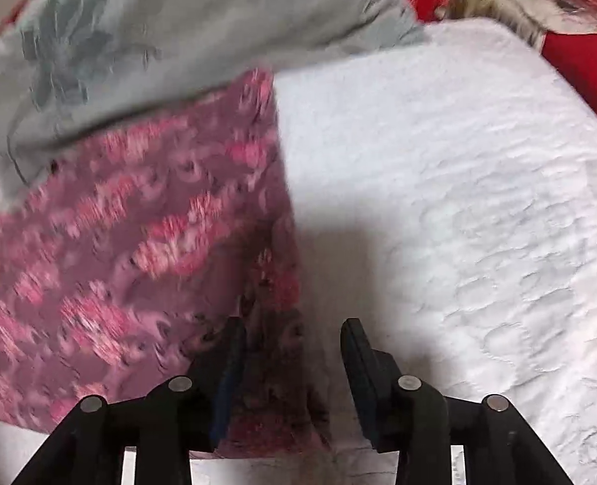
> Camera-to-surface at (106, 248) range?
around 20.7 cm
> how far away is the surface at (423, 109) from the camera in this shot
around 19.3 cm
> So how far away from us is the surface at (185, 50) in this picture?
around 24.7 cm
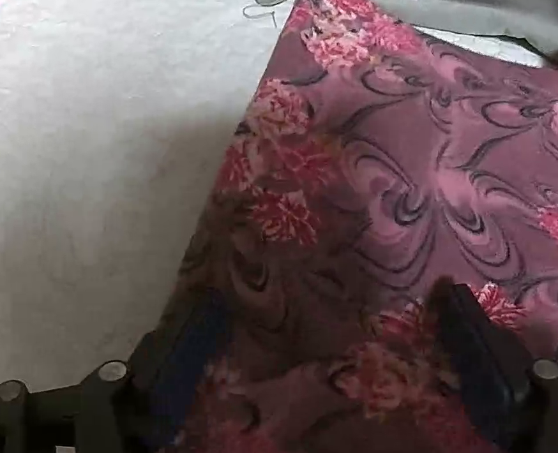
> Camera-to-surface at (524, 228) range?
around 11.6 cm
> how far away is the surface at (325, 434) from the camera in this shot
around 9.4 cm
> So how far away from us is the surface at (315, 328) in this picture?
around 11.0 cm
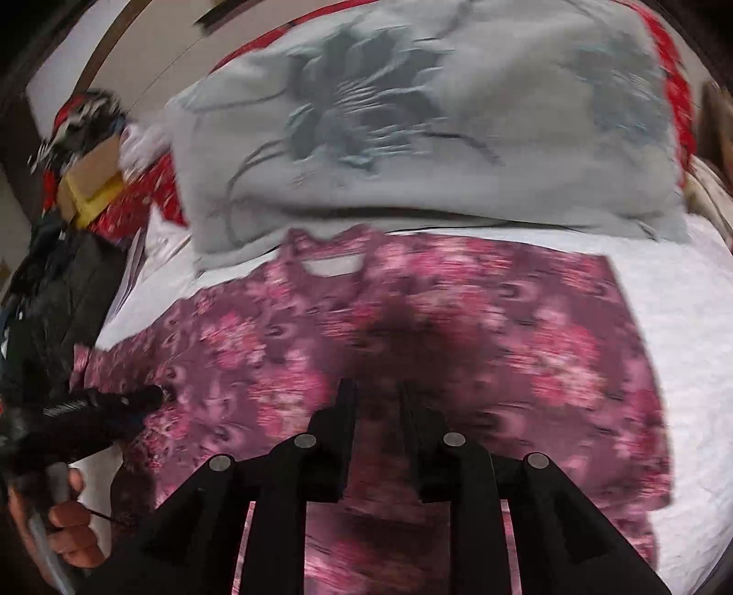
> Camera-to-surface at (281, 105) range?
around 20.5 cm
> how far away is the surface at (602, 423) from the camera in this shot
around 10.6 cm
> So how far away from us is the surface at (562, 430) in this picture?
around 11.6 cm
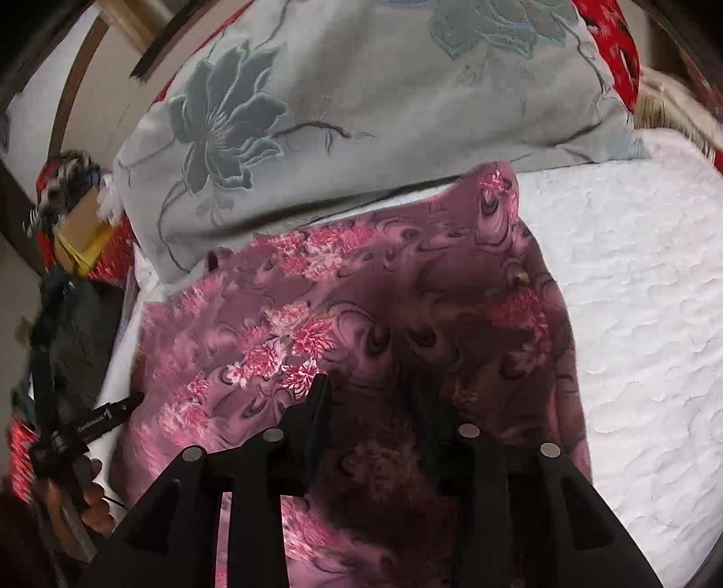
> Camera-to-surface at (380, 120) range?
around 17.3 cm
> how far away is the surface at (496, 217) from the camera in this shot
around 13.9 cm
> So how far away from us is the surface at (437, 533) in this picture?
around 7.8 cm
